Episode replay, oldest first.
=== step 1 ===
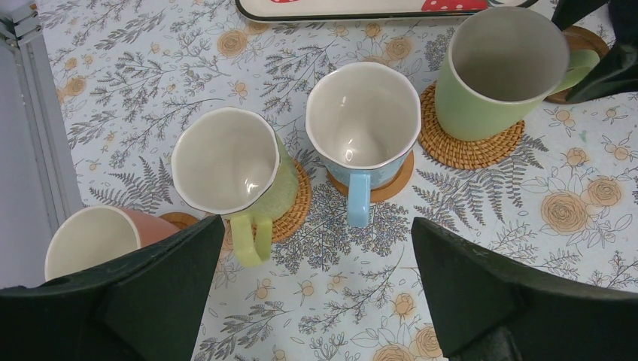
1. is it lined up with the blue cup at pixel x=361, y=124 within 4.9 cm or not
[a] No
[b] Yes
a
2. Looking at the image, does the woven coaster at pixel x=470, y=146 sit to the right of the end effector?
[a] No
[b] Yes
b
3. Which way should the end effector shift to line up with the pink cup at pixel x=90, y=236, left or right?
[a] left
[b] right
a
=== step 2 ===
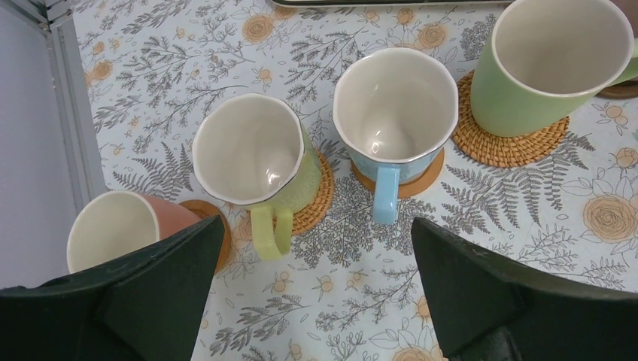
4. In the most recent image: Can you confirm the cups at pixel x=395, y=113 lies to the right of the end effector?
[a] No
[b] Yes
b
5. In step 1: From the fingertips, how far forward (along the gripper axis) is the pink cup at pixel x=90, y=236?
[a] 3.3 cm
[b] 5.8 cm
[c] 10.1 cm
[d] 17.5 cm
b
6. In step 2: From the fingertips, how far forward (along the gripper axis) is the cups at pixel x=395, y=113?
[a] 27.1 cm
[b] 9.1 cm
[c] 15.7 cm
c
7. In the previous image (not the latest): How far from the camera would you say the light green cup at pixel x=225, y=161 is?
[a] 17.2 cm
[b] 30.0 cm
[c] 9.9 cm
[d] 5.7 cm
b
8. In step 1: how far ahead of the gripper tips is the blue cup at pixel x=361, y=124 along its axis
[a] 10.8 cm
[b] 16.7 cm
b
